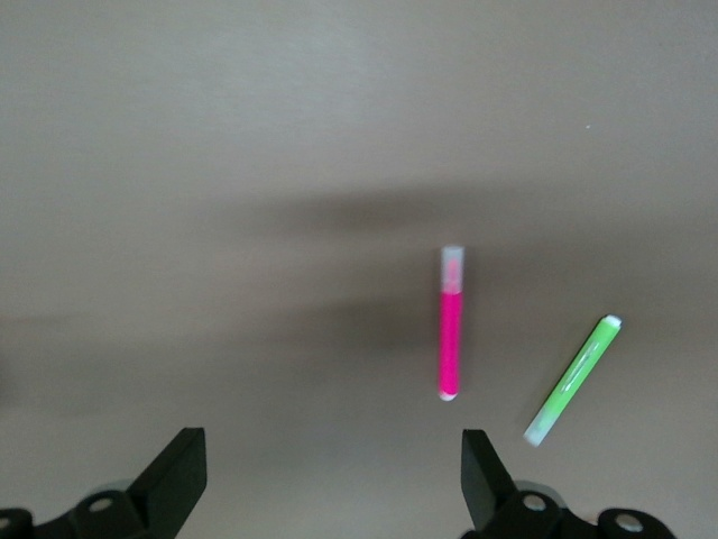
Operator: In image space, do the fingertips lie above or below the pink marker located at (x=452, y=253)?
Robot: Below.
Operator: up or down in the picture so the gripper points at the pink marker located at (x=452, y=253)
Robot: Up.
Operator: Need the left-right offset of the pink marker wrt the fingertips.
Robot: 78 mm to the right.
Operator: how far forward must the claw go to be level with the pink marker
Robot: 173 mm.
